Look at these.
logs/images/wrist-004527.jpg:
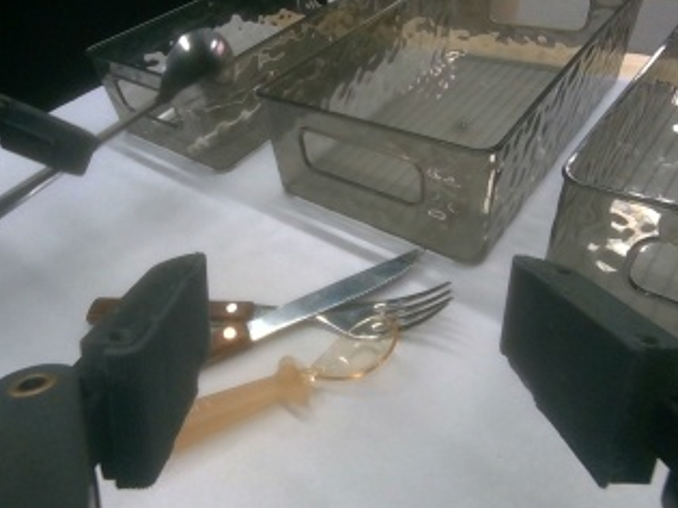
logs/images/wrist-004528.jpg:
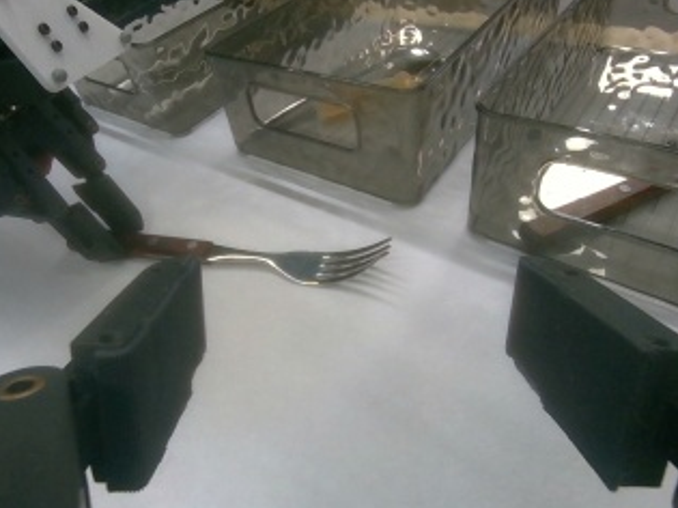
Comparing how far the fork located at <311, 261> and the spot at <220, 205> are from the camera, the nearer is the fork located at <311, 261>.
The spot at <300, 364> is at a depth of 218 millimeters.
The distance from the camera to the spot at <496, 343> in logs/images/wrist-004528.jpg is 217 millimeters.
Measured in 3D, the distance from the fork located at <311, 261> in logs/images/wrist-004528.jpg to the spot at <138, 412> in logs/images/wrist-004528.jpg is 195 millimeters.
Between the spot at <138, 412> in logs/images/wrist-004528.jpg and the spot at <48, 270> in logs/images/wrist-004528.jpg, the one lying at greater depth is the spot at <48, 270> in logs/images/wrist-004528.jpg.
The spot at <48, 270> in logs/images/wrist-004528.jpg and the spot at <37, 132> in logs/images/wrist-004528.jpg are 87 millimeters apart.
